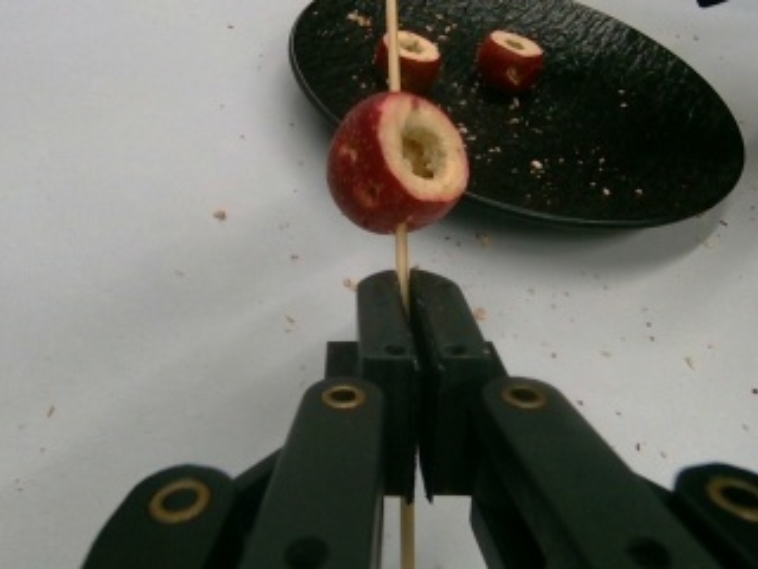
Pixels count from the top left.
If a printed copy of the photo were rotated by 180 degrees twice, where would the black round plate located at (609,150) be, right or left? right
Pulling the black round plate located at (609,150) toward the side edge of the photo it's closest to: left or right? right
